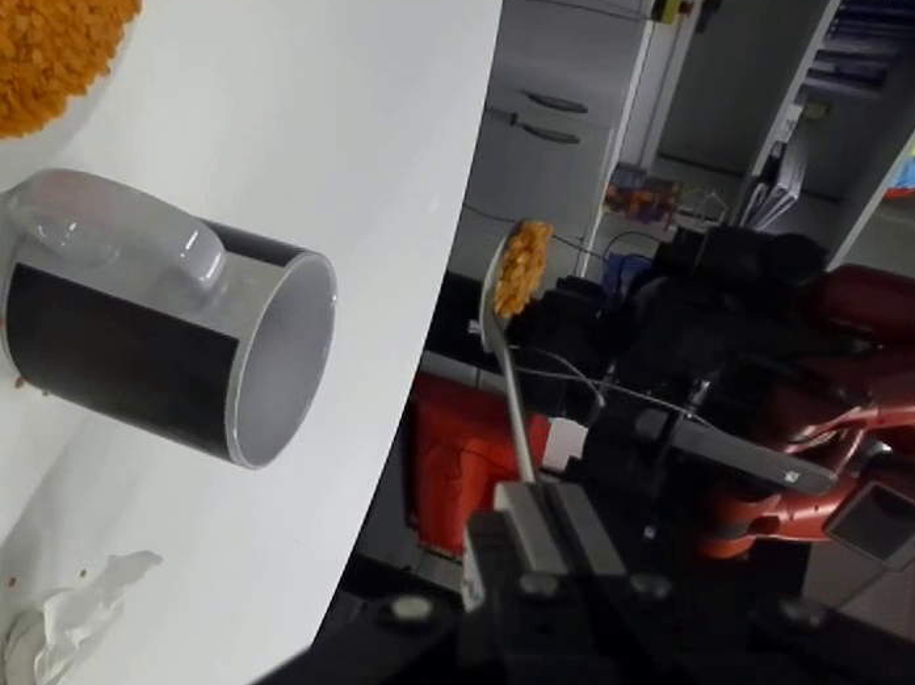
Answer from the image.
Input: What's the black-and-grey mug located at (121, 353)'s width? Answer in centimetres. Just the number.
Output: 13.0
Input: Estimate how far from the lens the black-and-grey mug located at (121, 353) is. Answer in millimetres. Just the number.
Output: 318
